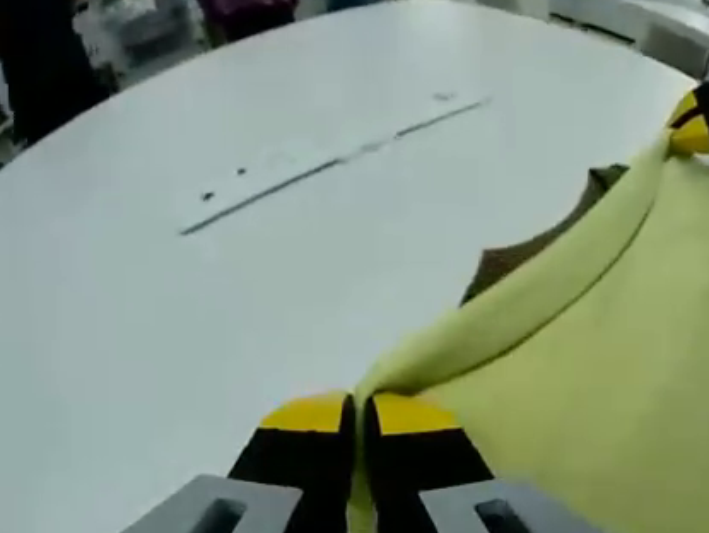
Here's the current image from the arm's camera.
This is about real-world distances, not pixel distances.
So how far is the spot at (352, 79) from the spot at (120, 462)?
40.3 centimetres
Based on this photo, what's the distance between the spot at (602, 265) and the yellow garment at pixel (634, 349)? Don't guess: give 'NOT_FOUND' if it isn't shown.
4.7 centimetres
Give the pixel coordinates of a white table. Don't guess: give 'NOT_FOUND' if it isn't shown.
(103, 333)
